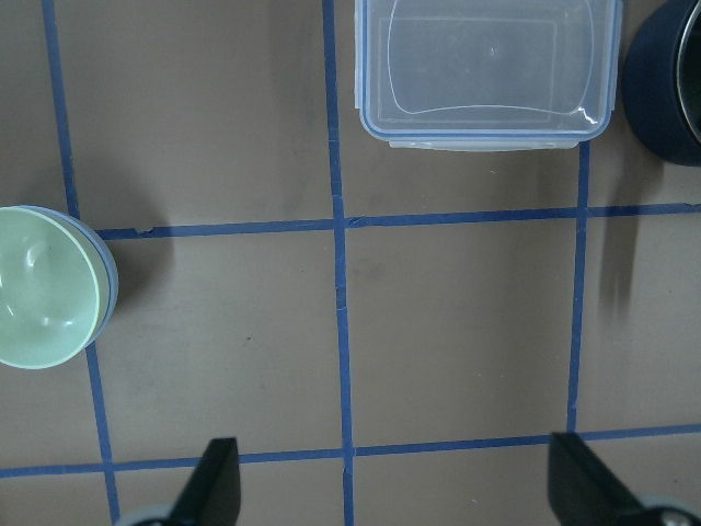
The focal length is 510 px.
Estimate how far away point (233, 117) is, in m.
0.462
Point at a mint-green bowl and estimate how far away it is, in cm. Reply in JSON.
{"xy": [55, 279], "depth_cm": 47.3}
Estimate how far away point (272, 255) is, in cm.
48.6
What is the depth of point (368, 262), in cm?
49.2
